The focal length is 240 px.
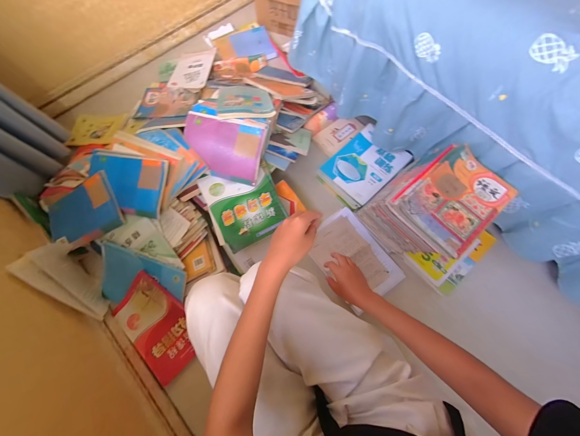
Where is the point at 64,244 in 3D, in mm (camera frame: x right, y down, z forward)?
(-715, 83, 775)

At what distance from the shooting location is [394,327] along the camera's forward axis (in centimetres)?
46.3

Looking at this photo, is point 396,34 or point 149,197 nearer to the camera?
point 396,34

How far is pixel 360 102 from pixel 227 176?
53.7cm

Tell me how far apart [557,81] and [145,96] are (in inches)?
53.07

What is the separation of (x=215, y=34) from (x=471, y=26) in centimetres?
116.9

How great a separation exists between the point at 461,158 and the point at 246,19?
1356mm

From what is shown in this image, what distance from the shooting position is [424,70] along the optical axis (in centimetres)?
63.4

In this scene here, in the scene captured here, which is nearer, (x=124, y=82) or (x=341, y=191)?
(x=341, y=191)

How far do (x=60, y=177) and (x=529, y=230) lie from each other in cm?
155.1

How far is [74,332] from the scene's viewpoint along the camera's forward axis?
639 mm

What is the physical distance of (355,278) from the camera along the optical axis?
0.550m

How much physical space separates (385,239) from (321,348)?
48.3 centimetres

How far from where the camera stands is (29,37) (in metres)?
0.890

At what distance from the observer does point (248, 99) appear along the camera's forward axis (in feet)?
2.771

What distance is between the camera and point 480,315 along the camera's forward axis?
82.9 cm

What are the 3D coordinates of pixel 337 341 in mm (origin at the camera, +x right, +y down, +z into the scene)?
(80, 208, 413)

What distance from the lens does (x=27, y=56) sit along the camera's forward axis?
3.002 feet

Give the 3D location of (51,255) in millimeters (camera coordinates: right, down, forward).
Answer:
(-698, 110, 716)

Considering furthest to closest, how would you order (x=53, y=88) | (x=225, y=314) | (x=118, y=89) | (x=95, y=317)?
(x=118, y=89) > (x=53, y=88) > (x=95, y=317) > (x=225, y=314)

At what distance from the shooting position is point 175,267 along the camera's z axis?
29.14 inches

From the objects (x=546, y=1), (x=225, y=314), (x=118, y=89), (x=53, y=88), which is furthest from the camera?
(x=118, y=89)

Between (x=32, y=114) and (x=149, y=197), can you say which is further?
(x=32, y=114)
